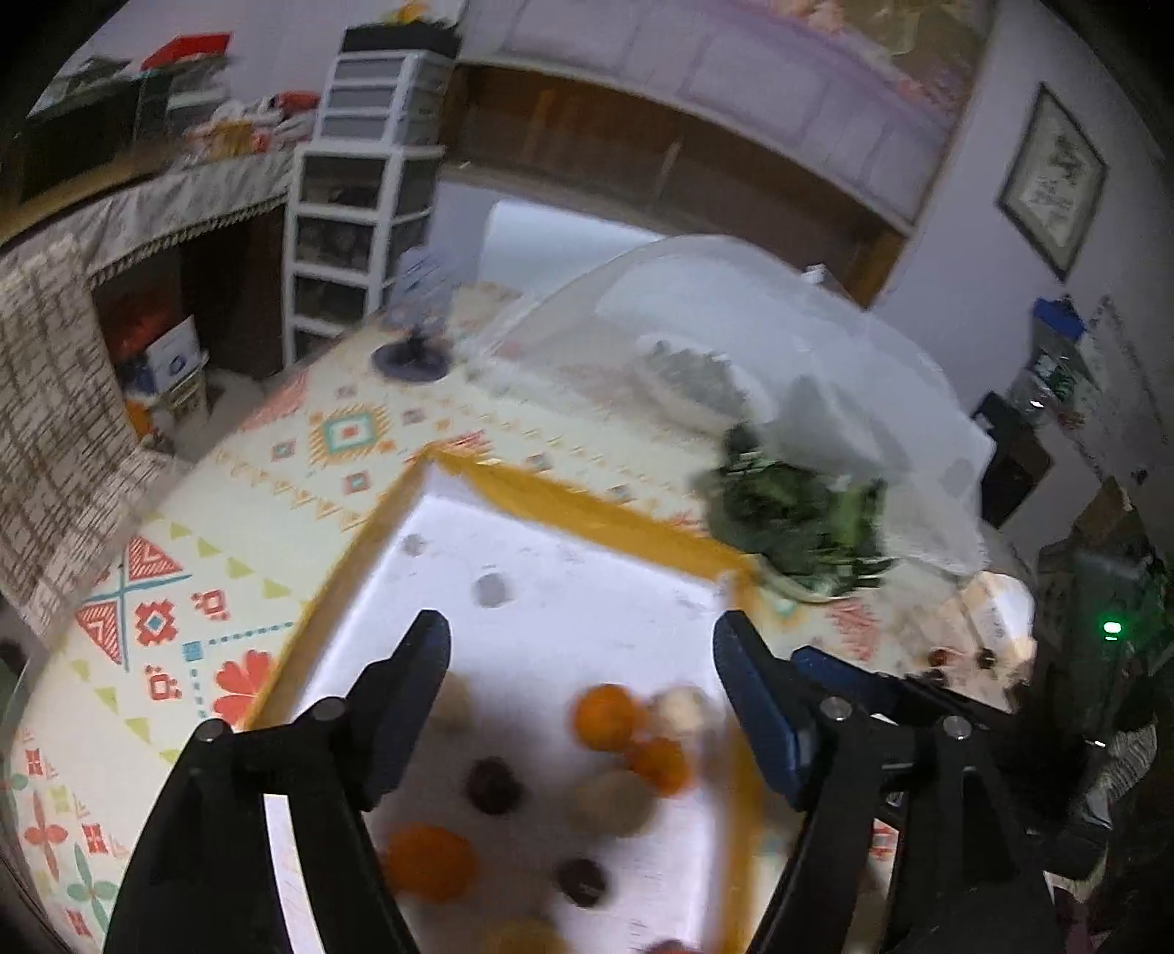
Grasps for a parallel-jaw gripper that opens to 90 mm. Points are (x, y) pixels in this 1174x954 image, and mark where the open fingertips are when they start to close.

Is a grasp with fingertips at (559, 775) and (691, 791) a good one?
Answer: Yes

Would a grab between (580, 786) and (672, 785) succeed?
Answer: No

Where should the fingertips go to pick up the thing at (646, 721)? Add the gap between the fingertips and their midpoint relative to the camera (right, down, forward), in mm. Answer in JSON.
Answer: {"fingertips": [[590, 679], [666, 818]], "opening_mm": 90, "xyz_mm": [23, 133, 211]}

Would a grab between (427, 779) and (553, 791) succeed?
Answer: Yes

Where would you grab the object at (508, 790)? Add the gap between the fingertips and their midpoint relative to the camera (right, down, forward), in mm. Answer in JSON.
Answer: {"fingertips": [[454, 757], [531, 821]], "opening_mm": 49, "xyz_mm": [-43, 140, 179]}

